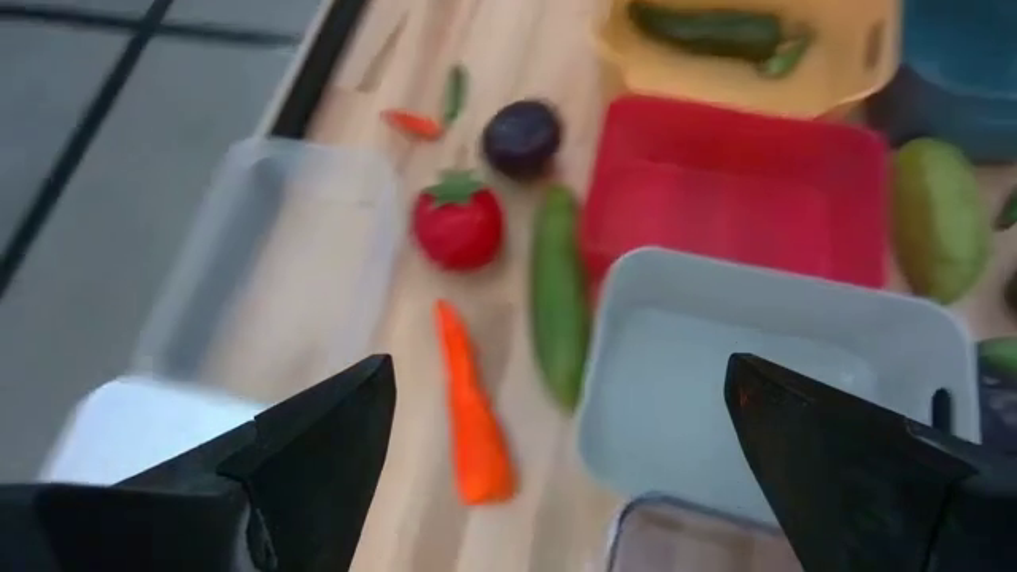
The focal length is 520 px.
Could you tell me the width of the strawberry-like red fruit? I need it in mm. -> 60 mm
Test: the green cucumber at pixel x=560, y=310 width greater than 60 mm? (Y/N) -> N
How long does the green cucumber at pixel x=560, y=310 measure from end to end? I need it in mm. -> 158 mm
Give me the range from the camera to the white bin at pixel x=693, y=309. I need it in mm. -> 353 mm
The orange carrot at pixel x=485, y=471 vs the yellow bin at pixel x=846, y=69, which is nearer the lens? -> The orange carrot
Range to the green cucumber at pixel x=560, y=310? I need it in mm. -> 336 mm
